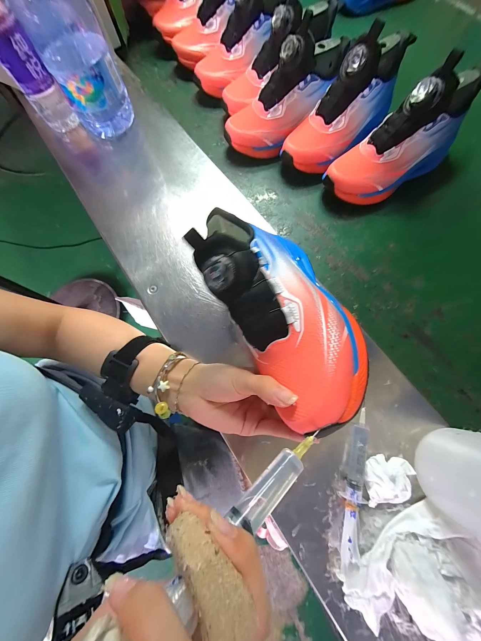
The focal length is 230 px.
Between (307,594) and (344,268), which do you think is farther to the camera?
(307,594)

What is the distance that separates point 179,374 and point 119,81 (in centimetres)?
51.8

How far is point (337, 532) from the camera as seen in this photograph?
0.810 feet

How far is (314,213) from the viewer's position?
410 millimetres

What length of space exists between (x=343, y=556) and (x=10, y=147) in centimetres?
221.8

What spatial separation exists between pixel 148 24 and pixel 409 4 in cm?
61.3

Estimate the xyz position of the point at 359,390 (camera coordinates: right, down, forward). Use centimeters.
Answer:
(9.2, 5.5, 17.5)

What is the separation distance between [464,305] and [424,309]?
56mm

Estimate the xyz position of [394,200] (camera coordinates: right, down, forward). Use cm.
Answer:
(27.0, -20.9, 39.4)

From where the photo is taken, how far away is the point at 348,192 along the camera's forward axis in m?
0.378

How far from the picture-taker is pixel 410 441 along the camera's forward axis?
0.896ft

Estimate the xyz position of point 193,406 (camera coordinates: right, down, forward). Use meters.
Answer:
(-0.047, 0.088, 0.229)

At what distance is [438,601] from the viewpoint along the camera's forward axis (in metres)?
0.199

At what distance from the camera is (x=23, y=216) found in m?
1.185

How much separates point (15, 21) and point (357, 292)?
0.665 metres

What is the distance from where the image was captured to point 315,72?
0.381 metres

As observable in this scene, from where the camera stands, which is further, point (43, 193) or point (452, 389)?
point (43, 193)

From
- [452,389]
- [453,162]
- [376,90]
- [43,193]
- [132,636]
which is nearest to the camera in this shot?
[132,636]

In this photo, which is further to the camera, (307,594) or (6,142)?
(6,142)

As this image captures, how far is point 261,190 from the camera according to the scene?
0.424 m

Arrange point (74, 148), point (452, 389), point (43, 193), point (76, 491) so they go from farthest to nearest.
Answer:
point (43, 193)
point (74, 148)
point (452, 389)
point (76, 491)

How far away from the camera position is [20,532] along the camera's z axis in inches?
5.75

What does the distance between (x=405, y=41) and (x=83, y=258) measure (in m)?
1.365
